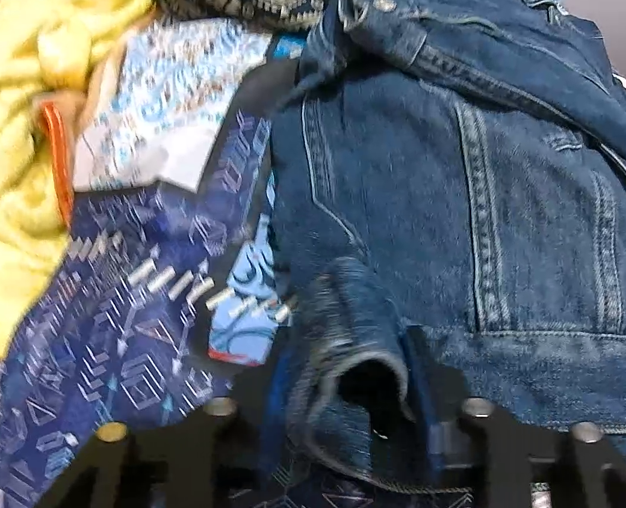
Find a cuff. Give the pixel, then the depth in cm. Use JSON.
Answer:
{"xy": [349, 338], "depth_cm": 9.8}

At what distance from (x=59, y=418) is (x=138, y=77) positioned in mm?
218

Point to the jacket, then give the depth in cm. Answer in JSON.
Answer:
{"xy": [517, 218], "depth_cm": 14.4}

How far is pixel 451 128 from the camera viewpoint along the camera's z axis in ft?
0.544

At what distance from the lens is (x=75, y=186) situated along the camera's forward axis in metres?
0.202

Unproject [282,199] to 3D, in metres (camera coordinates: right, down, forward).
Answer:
(-0.016, -0.028, 0.185)

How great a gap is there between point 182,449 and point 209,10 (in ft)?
1.012

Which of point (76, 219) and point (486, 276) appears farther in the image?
point (76, 219)

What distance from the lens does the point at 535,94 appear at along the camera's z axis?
0.209m

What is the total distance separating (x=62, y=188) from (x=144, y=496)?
210 millimetres

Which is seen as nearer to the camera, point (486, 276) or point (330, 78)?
point (486, 276)

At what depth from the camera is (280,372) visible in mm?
93

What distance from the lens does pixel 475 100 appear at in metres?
0.200

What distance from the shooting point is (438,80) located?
0.200 metres

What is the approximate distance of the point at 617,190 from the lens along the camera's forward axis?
0.136 meters

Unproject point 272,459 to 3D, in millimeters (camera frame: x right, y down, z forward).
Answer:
(-10, 44, 71)

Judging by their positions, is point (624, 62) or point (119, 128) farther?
point (624, 62)

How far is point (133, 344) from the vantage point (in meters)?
0.142

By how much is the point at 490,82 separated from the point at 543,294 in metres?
0.153
